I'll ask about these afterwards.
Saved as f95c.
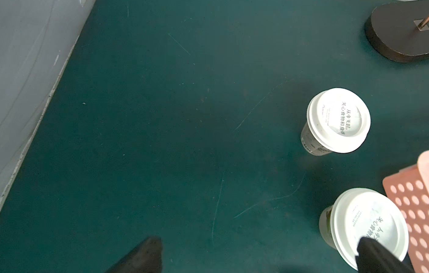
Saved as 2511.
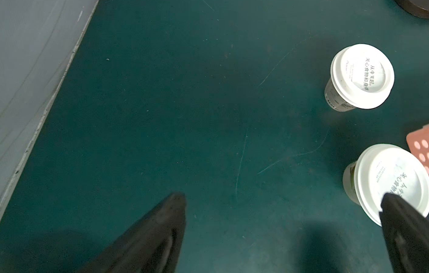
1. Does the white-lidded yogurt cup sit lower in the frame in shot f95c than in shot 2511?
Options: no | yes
yes
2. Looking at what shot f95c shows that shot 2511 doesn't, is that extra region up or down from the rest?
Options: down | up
up
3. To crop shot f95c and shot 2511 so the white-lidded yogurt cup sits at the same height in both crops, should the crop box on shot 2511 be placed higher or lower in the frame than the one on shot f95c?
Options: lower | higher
higher
